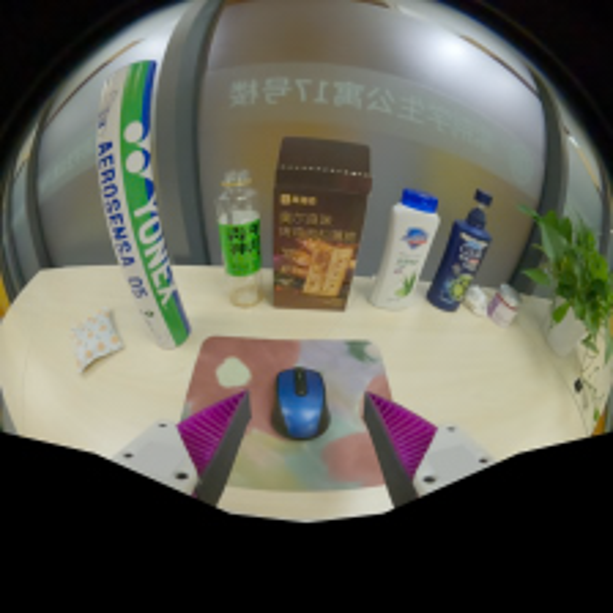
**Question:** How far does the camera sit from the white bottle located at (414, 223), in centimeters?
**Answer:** approximately 29.8 cm

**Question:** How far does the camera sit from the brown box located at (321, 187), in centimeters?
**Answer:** approximately 26.0 cm

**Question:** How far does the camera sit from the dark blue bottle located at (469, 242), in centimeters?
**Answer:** approximately 31.4 cm

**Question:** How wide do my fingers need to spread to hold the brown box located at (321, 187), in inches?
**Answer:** approximately 4.3 in

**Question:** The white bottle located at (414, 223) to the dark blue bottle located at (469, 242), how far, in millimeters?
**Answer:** approximately 116 mm

